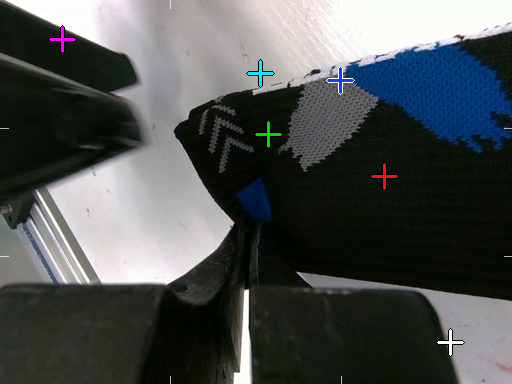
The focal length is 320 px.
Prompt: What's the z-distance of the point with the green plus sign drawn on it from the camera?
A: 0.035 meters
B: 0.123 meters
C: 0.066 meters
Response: B

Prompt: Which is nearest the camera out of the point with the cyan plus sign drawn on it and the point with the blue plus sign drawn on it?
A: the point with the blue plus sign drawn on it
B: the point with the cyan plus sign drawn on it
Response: A

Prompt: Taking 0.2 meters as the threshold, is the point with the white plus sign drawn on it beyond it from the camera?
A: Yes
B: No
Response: B

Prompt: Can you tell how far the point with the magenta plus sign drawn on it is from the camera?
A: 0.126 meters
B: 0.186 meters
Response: A

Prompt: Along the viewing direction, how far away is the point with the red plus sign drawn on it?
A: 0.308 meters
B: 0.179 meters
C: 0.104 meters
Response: C

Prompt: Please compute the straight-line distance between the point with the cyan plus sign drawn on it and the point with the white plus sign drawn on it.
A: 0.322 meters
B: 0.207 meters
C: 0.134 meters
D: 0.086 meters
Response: C

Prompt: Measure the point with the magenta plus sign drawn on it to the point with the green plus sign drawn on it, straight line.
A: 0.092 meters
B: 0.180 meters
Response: A

